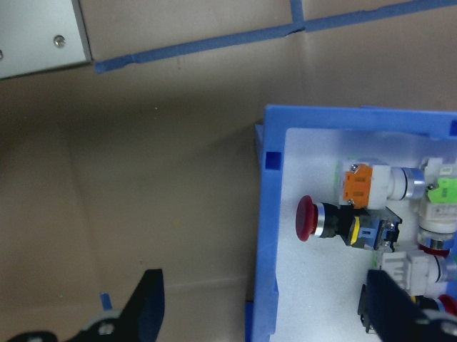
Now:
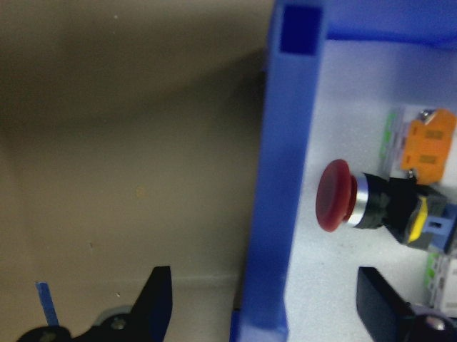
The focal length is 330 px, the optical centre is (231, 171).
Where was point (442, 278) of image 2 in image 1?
[380, 265]
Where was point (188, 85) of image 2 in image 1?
[206, 149]
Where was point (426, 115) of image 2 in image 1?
[354, 167]
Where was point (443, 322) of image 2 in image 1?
on the gripper
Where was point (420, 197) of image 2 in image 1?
[355, 217]
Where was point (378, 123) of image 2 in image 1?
[331, 169]
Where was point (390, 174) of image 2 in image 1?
[339, 203]
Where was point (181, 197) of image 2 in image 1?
[203, 223]
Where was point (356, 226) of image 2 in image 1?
[320, 236]
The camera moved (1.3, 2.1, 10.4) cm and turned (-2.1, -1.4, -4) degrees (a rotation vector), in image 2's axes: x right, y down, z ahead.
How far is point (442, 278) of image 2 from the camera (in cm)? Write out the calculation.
Same point in image 1: (380, 265)
Lens distortion: small
Corrected for the turn = (380, 265) rotated by (2.1, 1.4, 4) degrees = (382, 263)
Shift in x = 382 - 442 = -60 px
Pixels from centre = 382 - 231 = 151 px
Depth = (focal length * move right - pixels from centre * move ahead) / shift = (330 * 1.3 - 151 * 10.4) / (-60) = (429 - 1570.4) / (-60) = -1141.4 / (-60) = 19.0 cm
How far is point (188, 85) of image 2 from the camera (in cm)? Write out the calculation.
Same point in image 1: (206, 149)
Lens distortion: small
Corrected for the turn = (206, 149) rotated by (2.1, 1.4, 4) degrees = (216, 135)
Shift in y = 135 - 85 = 50 px
Pixels from centre = 135 - 171 = -36 px
Depth = (focal length * move down - pixels from centre * move ahead) / shift = (330 * 2.1 - (-36) * 10.4) / 50 = (693 - (-374.4)) / 50 = 1067.4 / 50 = 21.3 cm
